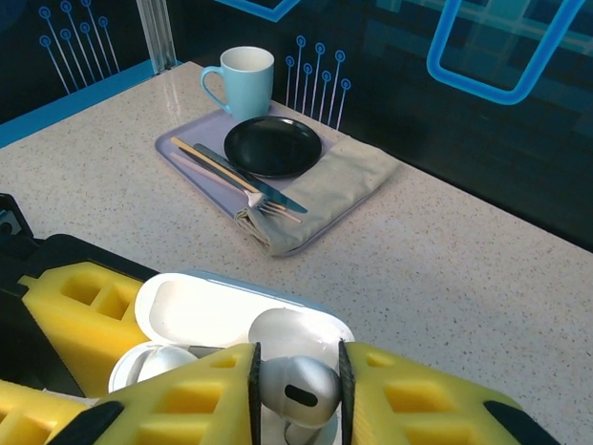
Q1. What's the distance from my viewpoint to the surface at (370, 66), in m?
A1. Close to 0.551m.

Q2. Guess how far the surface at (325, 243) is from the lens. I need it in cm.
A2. Roughly 48.8cm.

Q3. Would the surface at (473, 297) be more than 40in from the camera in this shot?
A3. Nope.

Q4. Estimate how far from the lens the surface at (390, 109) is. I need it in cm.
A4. Roughly 57.4cm.

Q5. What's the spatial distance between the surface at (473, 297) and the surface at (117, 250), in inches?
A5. Around 17.3in.

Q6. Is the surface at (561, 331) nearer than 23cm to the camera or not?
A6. Nope.

